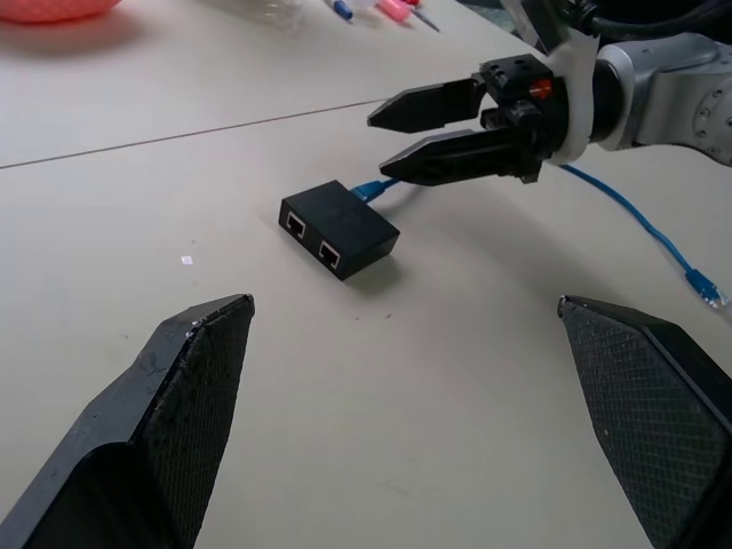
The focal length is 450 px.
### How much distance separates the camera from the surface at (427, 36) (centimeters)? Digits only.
60.2

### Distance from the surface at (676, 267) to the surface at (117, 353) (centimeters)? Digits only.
39.9

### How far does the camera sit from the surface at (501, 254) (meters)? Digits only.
0.301

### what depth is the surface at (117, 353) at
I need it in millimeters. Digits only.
179

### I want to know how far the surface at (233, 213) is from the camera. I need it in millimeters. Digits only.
260

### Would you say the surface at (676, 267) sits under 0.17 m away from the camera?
no

